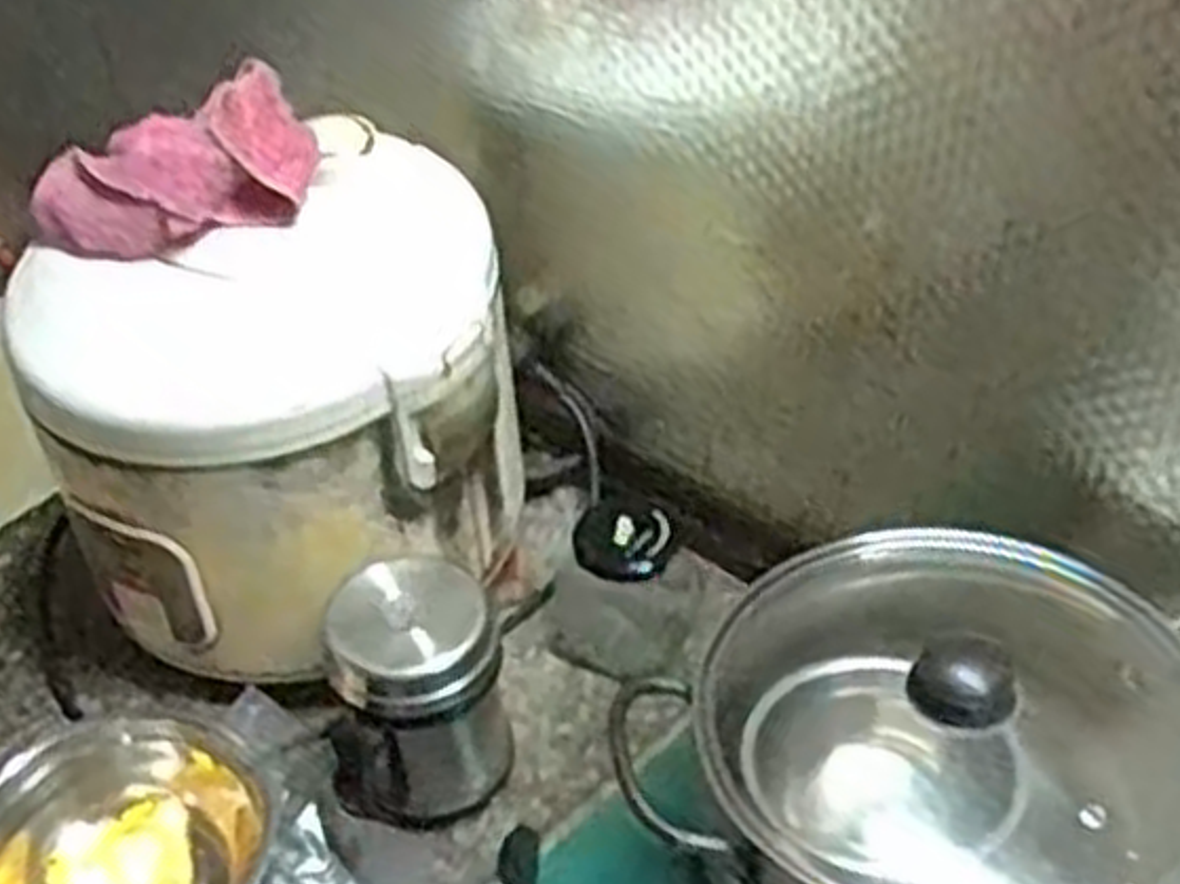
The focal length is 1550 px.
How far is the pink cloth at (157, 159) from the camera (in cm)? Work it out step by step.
Edges: (40, 243), (297, 115)
Physical size ≈ 14.3 cm
Apparent size = √((297 - 40)² + (243 - 115)²) = 287 px
Distance = focal length × physical size / apparent size = 1550 × 14.3 / 287 = 77.2 cm
